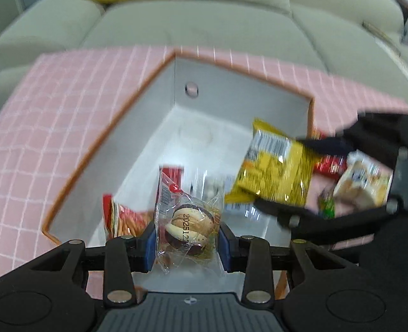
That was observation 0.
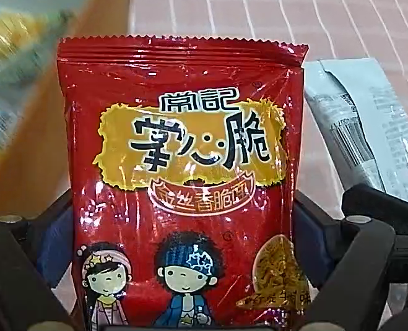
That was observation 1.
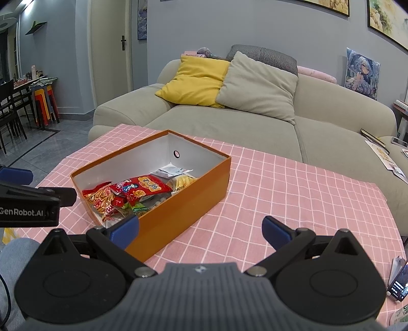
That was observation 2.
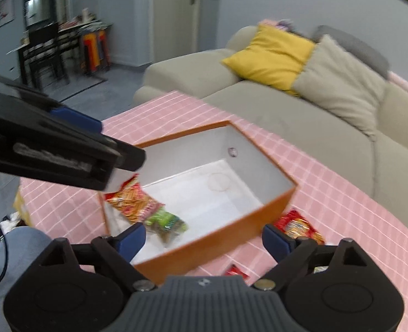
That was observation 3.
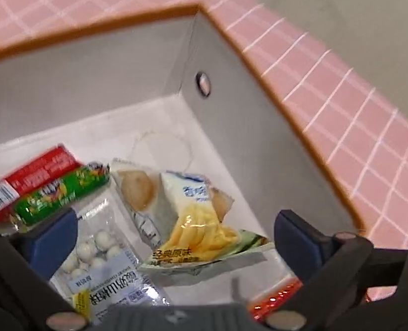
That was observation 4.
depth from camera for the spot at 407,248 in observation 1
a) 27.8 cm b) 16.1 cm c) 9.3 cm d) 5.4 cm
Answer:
c)
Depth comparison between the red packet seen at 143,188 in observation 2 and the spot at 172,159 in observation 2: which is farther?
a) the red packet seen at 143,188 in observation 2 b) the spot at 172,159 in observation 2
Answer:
b)
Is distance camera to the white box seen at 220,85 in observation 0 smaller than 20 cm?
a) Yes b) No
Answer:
b)
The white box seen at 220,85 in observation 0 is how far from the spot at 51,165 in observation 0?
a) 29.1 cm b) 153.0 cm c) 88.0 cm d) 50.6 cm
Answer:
a)
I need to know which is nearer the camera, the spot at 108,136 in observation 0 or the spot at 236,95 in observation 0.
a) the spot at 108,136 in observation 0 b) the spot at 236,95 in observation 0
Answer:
a)
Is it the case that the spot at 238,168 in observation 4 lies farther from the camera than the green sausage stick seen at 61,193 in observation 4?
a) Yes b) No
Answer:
a)
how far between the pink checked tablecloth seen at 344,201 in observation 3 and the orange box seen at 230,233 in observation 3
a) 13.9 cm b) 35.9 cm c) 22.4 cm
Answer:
b)
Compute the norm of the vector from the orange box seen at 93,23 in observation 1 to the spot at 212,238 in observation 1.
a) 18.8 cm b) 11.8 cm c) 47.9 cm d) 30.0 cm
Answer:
a)
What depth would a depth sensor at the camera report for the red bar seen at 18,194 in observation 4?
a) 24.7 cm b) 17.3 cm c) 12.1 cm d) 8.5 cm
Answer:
a)
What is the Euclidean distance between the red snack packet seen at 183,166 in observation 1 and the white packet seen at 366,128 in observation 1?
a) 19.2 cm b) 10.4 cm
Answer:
b)
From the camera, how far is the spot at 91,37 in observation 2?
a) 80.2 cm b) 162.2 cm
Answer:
b)
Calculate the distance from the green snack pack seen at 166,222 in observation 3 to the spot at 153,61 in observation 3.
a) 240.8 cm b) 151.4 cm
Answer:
a)
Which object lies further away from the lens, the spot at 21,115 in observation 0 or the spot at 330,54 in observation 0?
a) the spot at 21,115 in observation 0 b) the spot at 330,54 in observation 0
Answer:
b)
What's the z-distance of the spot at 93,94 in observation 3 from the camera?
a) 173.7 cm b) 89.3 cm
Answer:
a)
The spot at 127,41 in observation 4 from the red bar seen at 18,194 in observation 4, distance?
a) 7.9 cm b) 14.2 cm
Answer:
b)
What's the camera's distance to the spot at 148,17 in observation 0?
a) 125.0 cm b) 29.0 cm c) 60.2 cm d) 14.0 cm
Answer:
c)
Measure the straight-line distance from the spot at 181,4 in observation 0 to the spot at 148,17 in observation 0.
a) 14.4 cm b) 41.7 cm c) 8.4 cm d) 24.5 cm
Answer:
a)
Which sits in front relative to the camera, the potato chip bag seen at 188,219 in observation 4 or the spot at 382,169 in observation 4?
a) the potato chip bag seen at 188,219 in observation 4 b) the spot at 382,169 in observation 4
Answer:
a)
